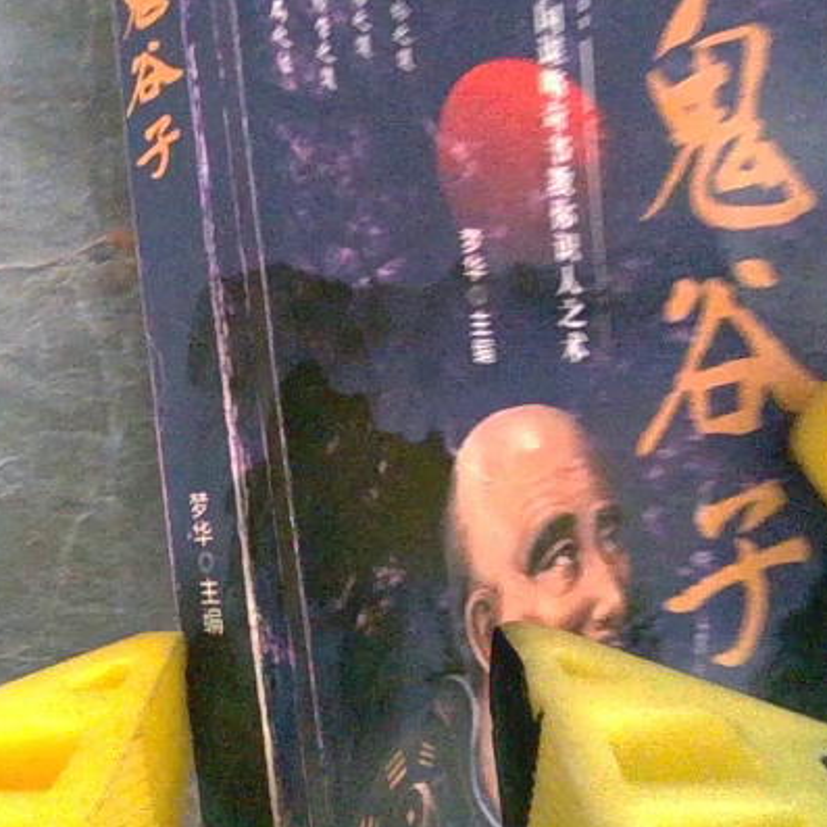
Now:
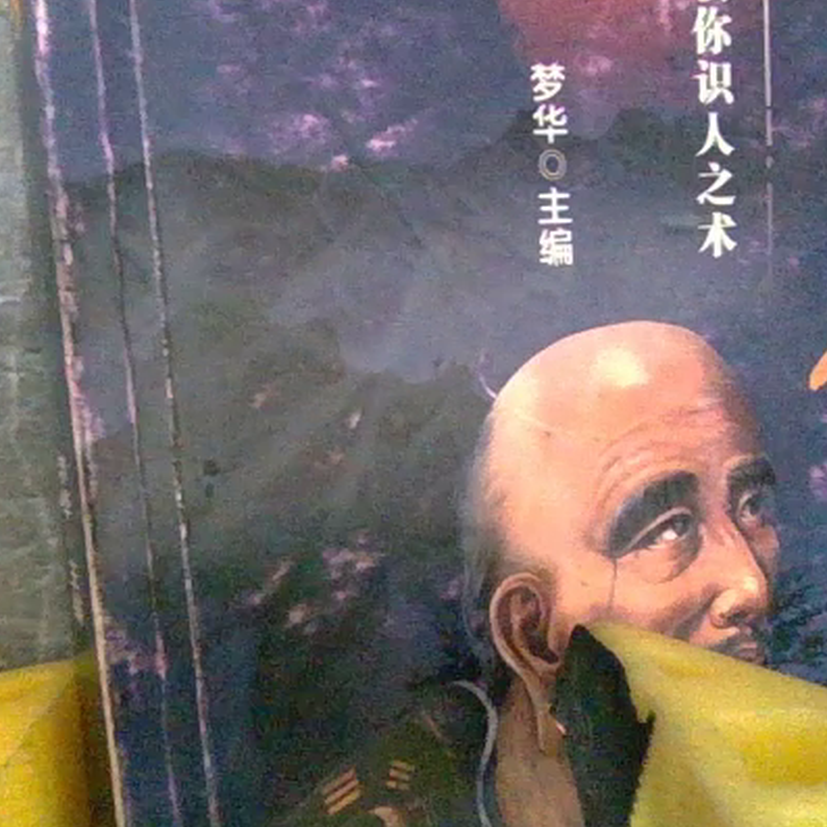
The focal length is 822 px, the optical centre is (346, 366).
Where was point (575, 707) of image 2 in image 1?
on the gripper
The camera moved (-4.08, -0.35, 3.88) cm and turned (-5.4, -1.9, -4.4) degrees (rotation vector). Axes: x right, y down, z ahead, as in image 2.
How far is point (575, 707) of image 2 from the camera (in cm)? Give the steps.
Match in image 1: it moves with the camera, so can't triangulate
Depth ≈ 9.0 cm
